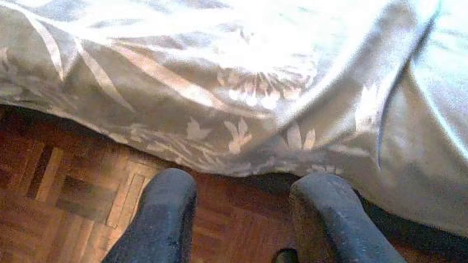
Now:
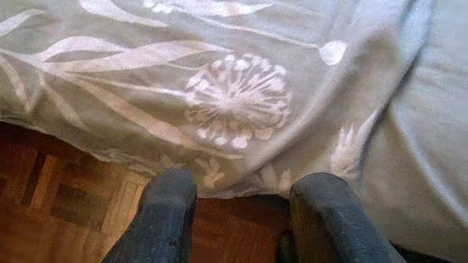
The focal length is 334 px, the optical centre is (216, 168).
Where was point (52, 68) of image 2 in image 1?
[90, 34]
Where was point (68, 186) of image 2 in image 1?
[74, 179]
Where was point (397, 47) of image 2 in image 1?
[415, 12]
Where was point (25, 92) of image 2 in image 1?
[61, 59]
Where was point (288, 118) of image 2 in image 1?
[315, 79]
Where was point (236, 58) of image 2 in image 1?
[267, 25]
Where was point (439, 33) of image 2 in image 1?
[452, 2]
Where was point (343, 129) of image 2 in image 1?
[366, 87]
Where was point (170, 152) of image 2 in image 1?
[201, 115]
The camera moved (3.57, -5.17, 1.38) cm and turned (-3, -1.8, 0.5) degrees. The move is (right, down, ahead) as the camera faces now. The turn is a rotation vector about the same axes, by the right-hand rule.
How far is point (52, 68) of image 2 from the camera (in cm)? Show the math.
In image 1: (90, 34)
Lens distortion: small
Corrected for the turn = (90, 34) rotated by (3, 1.8, -0.5) degrees = (98, 16)
Disparity in y = 16 − 68 = -52 px
Pixels from centre = 16 − 168 = -152 px
Depth = (focal length × move down − pixels from centre × move ahead) ÷ disparity = (334 × (-5.17) − (-152) × 1.38) ÷ (-52) = (-1726.78 − (-209.76)) ÷ (-52) = -1517.02 ÷ (-52) = 29.2 cm
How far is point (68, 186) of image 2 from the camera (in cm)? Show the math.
In image 1: (74, 179)
Lens distortion: small
Corrected for the turn = (74, 179) rotated by (3, 1.8, -0.5) degrees = (86, 163)
Disparity in y = 163 − 186 = -23 px
Pixels from centre = 163 − 168 = -5 px
Depth = (focal length × move down − pixels from centre × move ahead) ÷ disparity = (334 × (-5.17) − (-5) × 1.38) ÷ (-23) = (-1726.78 − (-6.9)) ÷ (-23) = -1719.88 ÷ (-23) = 74.8 cm
